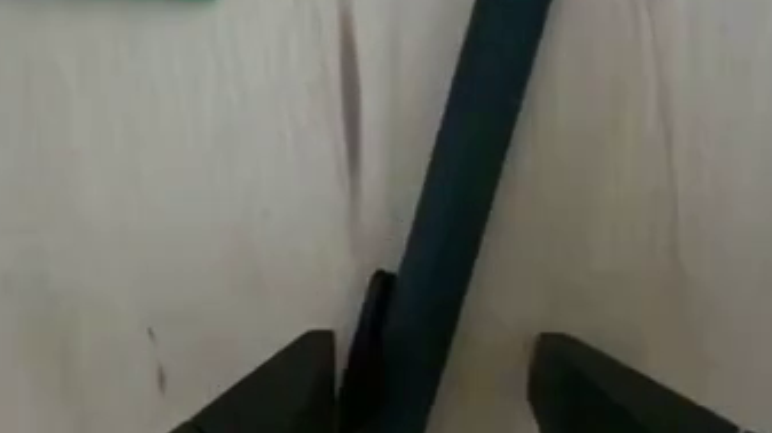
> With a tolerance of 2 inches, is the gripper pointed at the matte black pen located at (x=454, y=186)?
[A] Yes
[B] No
A
